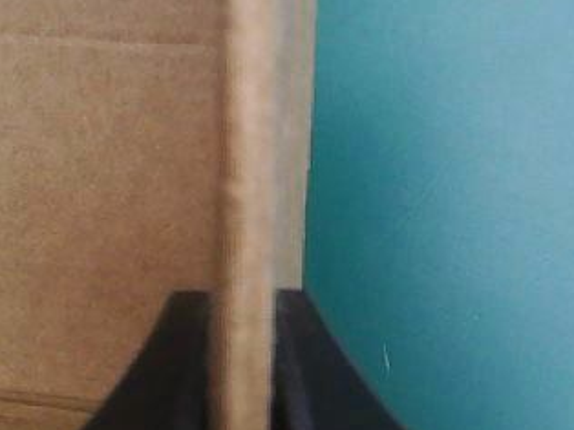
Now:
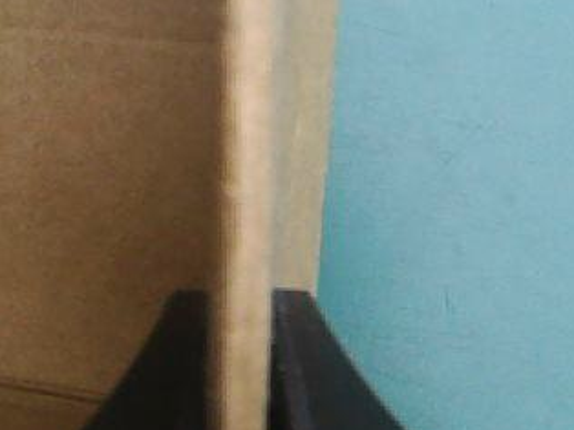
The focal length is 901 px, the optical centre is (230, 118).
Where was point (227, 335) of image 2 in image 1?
moved
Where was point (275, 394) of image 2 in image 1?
on the gripper
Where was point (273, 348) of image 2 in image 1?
on the gripper
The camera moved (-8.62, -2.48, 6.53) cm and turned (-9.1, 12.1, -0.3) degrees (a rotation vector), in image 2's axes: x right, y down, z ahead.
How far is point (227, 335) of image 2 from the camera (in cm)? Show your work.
Same point in image 1: it moved, so can't triangulate
Depth by eye ≈ 9.1 cm
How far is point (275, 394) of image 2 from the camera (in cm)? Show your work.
Same point in image 1: it moves with the camera, so can't triangulate
Depth by eye ≈ 9.6 cm
